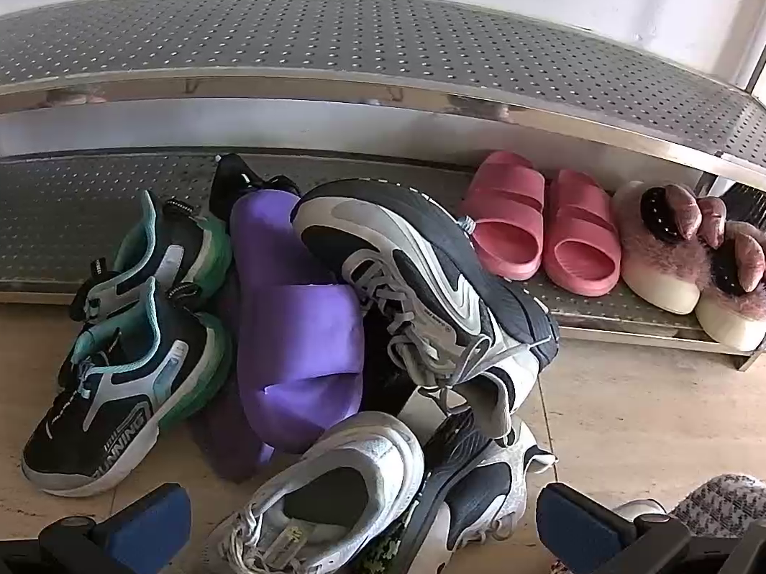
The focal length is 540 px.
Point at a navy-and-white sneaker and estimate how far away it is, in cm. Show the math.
Location: (469, 333)
Edge pixels: (319, 186), (528, 394)
Apparent span = √((528 - 319)² + (394 - 186)²) = 295 px
Actual span ≈ 23.8 cm
Depth = focal length · actual span / apparent span = 540 · 23.8 / 295 = 43.6 cm
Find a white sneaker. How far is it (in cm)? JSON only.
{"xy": [313, 515], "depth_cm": 36.6}
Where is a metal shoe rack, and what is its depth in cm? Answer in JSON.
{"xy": [25, 229], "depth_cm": 60.9}
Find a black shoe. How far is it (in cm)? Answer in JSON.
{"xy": [153, 362], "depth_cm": 40.8}
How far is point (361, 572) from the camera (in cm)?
39.6
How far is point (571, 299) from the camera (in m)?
0.619
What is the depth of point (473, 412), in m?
0.442
